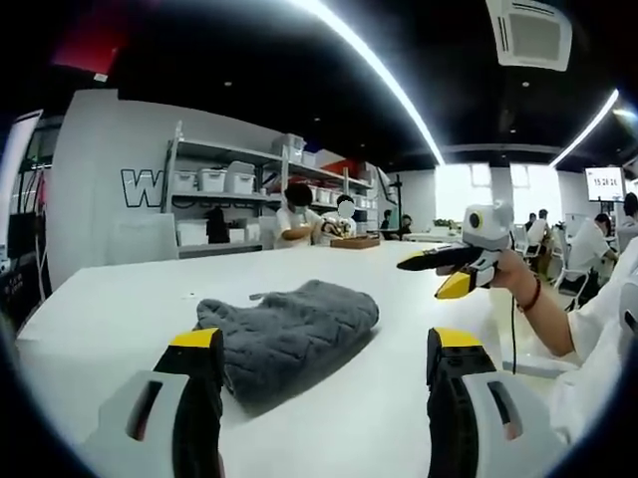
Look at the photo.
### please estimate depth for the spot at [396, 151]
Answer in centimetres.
433.8 centimetres.

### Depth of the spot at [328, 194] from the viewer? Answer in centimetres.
About 325.9 centimetres from the camera.

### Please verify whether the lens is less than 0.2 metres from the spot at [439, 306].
no

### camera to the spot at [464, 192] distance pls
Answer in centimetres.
The spot at [464, 192] sits about 445.8 centimetres away.

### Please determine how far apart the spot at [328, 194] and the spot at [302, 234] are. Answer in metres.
They're about 1.766 metres apart.

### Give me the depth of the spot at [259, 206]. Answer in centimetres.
The spot at [259, 206] sits about 283.5 centimetres away.

